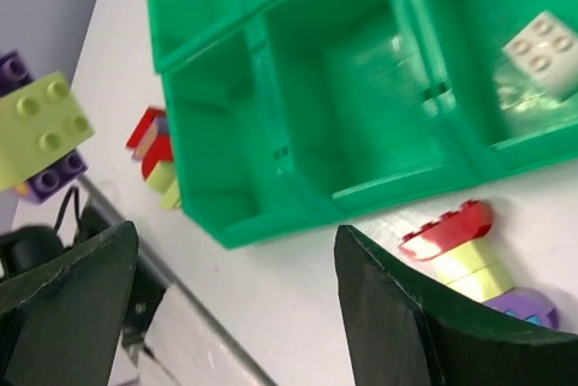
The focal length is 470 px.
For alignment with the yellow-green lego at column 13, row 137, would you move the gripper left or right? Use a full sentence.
The side of the gripper that the yellow-green lego at column 13, row 137 is on is the left.
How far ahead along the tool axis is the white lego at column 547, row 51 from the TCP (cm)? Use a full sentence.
The forward distance from the fingertips along the tool axis to the white lego at column 547, row 51 is 16.5cm.
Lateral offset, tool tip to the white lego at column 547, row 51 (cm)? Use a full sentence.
I need to move sideways to line up with the white lego at column 547, row 51, and the move is 18.8cm right.
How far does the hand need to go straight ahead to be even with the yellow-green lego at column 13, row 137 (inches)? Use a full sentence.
Depth-wise, along the approach, the yellow-green lego at column 13, row 137 lies in front of the fingers by 1.9in.
